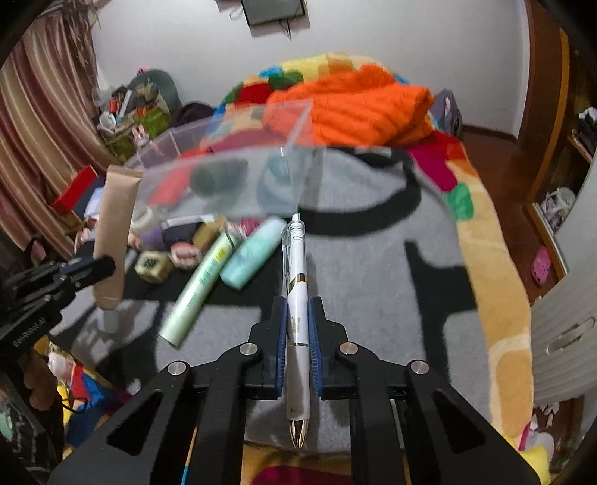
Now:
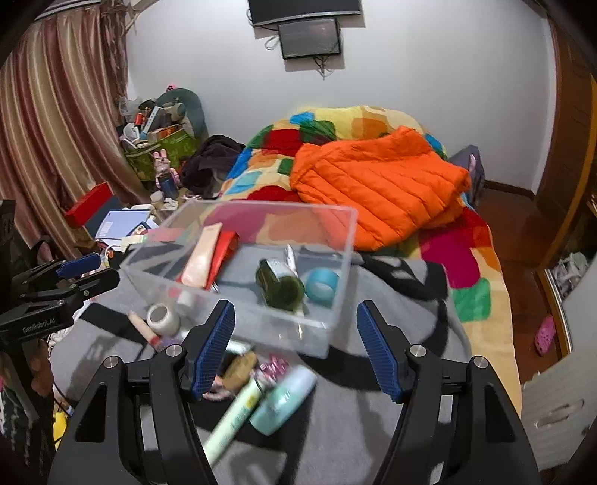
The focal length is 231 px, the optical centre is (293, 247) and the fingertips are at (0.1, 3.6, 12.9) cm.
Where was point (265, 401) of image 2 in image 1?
[236, 253]
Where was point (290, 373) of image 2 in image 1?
[260, 227]
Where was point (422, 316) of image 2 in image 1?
[391, 179]
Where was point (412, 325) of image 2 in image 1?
[380, 183]
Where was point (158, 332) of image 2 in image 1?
[138, 231]
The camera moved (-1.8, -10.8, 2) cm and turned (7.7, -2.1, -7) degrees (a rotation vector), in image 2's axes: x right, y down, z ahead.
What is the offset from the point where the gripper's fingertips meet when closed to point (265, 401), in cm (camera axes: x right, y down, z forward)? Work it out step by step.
Match in image 1: (236, 253)
Lens distortion: too large to triangulate
Estimated depth ≈ 16.4 cm
Right of the camera ≈ -2.4 cm
Down from the camera ≈ 13.2 cm
Offset = (right, down, depth) − fingertips = (-2.4, 13.2, 16.4) − (0.1, 3.6, 12.9) = (-2.5, 9.6, 3.5) cm
Is that point where the fingertips would close? no
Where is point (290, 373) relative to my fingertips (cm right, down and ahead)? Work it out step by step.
Match in image 1: (260, 227)
Lens distortion: too large to triangulate
Estimated depth ≈ 18.8 cm
Right of the camera ≈ -0.3 cm
Down from the camera ≈ 11.5 cm
Offset = (right, down, depth) − fingertips = (-0.3, 11.5, 18.8) − (0.1, 3.6, 12.9) = (-0.4, 7.9, 5.9) cm
Is that point where the fingertips would close? no
